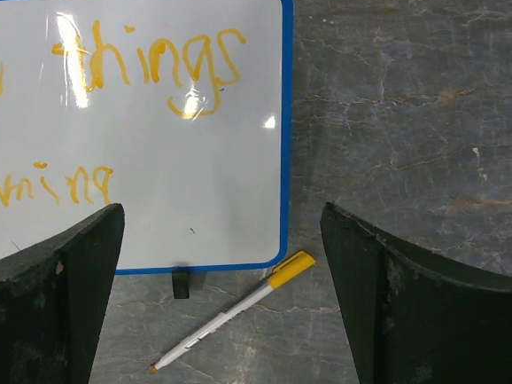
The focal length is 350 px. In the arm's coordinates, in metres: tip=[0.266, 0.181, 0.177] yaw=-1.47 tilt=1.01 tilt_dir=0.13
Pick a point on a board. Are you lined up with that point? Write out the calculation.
Board: at (138, 93)
Where the gripper would land if lowered vertically: (228, 215)
Gap right in the picture ~ -0.052 m
Gap up in the picture ~ 0.074 m
Picture right, in the arm's axes = (cos(yaw), sin(yaw)) = (cos(-1.47), sin(-1.47)) = (0.101, -0.995)
Picture up, in the arm's axes = (-sin(yaw), cos(yaw)) = (0.995, 0.101)
Move = gap right * picture right + gap up * picture up = -0.052 * (0.101, -0.995) + 0.074 * (0.995, 0.101) = (0.068, 0.059) m
Target = tip + move = (0.266, 0.181) + (0.068, 0.059) = (0.334, 0.240) m
Length of the move = sqrt(0.068**2 + 0.059**2) = 0.090 m
Lined up (within 0.02 m)? 0.090 >= 0.02, so no
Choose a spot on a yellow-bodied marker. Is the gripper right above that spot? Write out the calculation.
Yellow-bodied marker: at (300, 262)
Where the gripper would land if lowered vertically: (228, 215)
Gap right in the picture ~ 0.061 m
Gap up in the picture ~ -0.040 m
Picture right, in the arm's axes = (cos(yaw), sin(yaw)) = (cos(-1.47), sin(-1.47)) = (0.101, -0.995)
Picture up, in the arm's axes = (-sin(yaw), cos(yaw)) = (0.995, 0.101)
Move = gap right * picture right + gap up * picture up = 0.061 * (0.101, -0.995) + (-0.040) * (0.995, 0.101) = (-0.034, -0.065) m
Target = tip + move = (0.266, 0.181) + (-0.034, -0.065) = (0.232, 0.116) m
Length of the move = sqrt((-0.034)**2 + (-0.065)**2) = 0.073 m
Lined up (within 0.02 m)? 0.073 >= 0.02, so no
